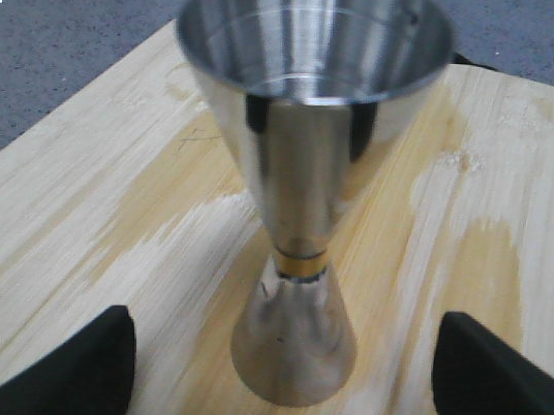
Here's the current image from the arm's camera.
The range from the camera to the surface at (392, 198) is 21.8 cm.
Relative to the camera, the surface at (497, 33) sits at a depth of 35.5 cm.
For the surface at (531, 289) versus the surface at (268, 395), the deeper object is the surface at (531, 289).
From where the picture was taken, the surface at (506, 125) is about 25.5 cm away.
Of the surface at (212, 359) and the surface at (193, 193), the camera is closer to the surface at (212, 359).
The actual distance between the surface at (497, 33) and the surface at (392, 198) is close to 20.9 cm.
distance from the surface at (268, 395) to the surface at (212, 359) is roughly 2.2 cm
